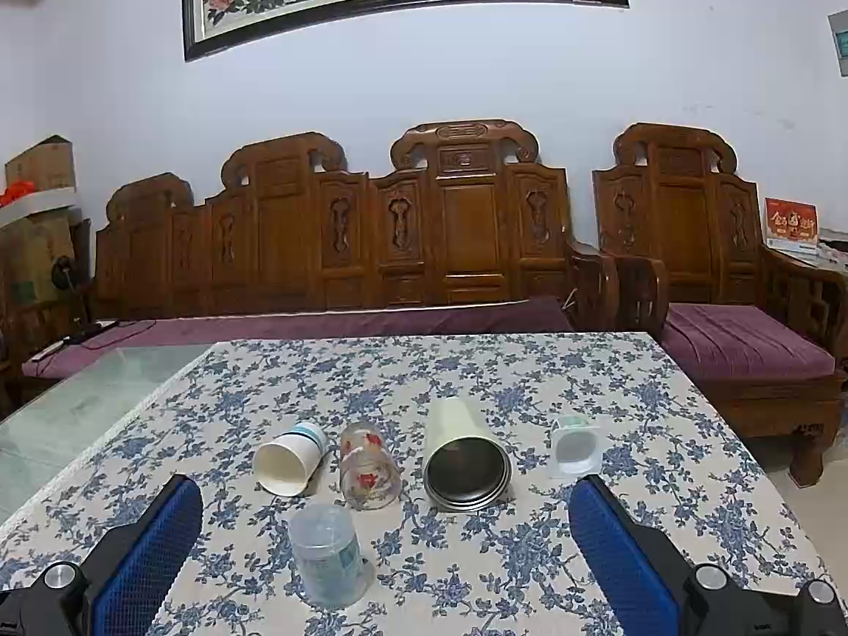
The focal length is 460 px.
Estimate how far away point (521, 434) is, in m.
0.581
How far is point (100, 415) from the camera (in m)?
0.747
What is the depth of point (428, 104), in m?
1.465
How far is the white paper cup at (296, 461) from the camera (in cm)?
50.7
